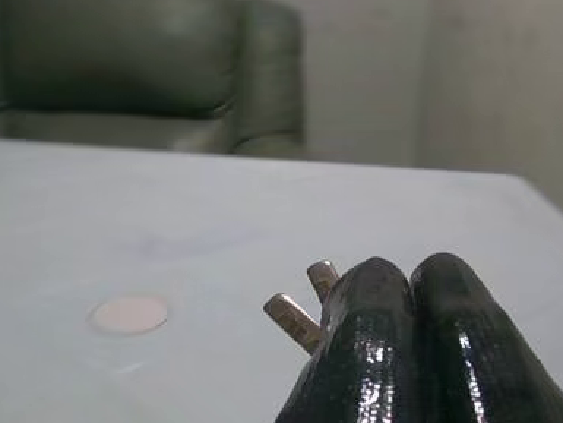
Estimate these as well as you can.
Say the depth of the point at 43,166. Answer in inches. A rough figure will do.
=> 35 inches.
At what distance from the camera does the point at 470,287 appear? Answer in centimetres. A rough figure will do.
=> 8 centimetres.
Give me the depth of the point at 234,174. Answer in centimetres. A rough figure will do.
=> 84 centimetres.
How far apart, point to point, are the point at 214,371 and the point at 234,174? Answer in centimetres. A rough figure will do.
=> 53 centimetres.
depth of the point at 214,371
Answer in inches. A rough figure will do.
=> 13 inches.
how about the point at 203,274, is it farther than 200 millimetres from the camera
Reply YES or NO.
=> YES.
